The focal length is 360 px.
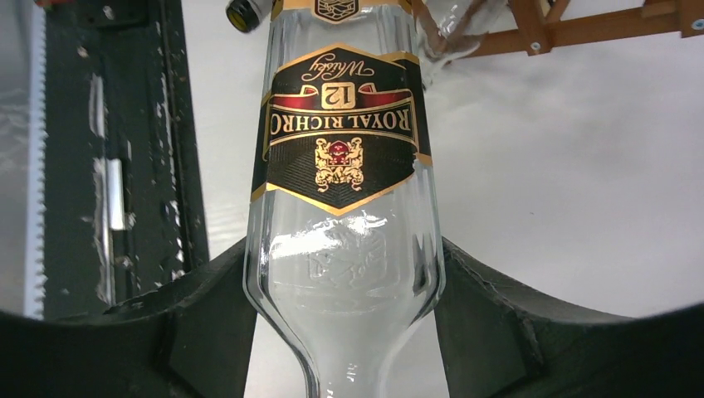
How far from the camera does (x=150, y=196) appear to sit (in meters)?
0.331

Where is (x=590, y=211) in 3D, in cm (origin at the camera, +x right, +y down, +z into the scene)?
(24.3, 1.2, 35.9)

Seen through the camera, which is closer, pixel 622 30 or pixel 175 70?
pixel 622 30

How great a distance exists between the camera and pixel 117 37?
382 millimetres

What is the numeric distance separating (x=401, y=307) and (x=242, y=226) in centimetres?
25.1

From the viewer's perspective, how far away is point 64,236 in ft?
1.023

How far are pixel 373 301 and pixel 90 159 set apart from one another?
1.142 ft

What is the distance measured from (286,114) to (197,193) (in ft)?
0.804

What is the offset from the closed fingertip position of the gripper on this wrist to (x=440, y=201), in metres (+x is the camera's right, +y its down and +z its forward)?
(0.090, -0.016, 0.202)

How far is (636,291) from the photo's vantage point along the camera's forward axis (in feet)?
1.102

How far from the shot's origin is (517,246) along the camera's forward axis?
342 millimetres

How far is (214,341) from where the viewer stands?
8.8 centimetres

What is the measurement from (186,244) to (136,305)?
26.5 centimetres

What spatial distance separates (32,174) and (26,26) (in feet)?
0.578

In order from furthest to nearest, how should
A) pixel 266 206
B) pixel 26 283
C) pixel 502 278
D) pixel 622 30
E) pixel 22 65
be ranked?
pixel 22 65 > pixel 26 283 > pixel 622 30 > pixel 266 206 > pixel 502 278

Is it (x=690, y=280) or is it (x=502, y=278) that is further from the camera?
(x=690, y=280)

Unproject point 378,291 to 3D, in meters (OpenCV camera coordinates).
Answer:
(0.008, 0.027, 0.107)

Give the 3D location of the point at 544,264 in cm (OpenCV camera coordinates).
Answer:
(18.4, 6.1, 33.8)

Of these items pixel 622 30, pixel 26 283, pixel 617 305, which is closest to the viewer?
pixel 622 30

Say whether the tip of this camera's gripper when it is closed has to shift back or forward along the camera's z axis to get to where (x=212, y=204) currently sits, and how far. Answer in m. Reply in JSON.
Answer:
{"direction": "forward", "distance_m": 0.186}

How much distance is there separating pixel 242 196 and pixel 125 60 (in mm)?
200

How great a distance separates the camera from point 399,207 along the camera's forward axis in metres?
0.116

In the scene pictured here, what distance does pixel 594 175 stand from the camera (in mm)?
373

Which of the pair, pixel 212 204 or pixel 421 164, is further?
pixel 212 204

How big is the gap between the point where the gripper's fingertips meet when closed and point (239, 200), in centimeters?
21.6

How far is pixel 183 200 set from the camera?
335 millimetres

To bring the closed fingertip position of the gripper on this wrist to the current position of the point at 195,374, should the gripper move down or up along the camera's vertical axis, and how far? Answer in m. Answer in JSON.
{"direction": "down", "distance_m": 0.021}
